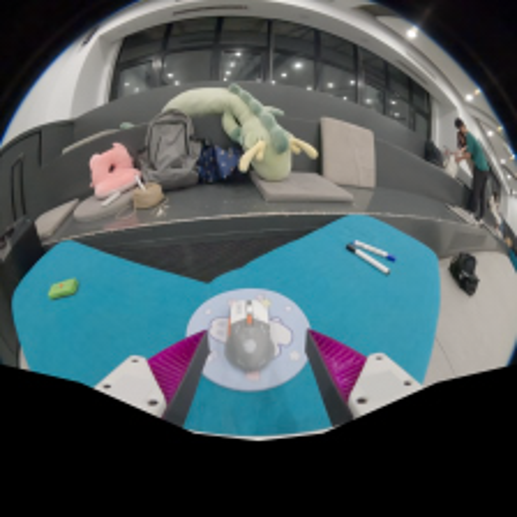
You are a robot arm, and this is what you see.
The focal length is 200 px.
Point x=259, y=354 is 4 centimetres above the table.
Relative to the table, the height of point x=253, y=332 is 5 centimetres.
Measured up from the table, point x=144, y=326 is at 0 centimetres.
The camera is 28 centimetres above the table.
